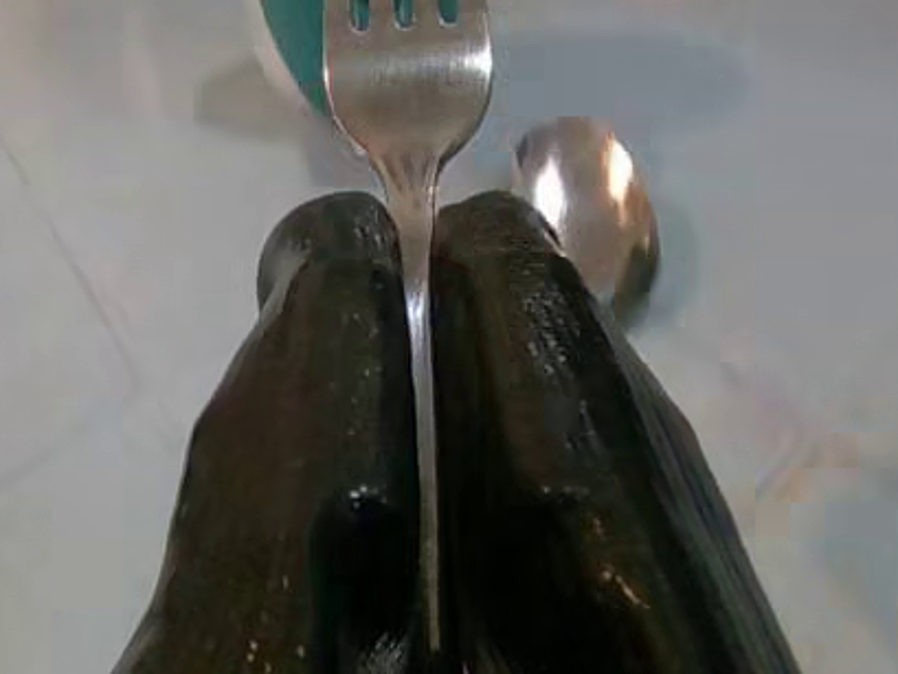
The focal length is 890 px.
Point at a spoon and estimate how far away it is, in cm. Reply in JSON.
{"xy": [585, 203], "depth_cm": 21.5}
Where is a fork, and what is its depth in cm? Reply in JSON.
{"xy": [400, 25], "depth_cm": 12.4}
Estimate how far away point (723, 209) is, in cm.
23.9
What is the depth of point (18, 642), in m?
0.16
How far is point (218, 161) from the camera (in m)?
0.30
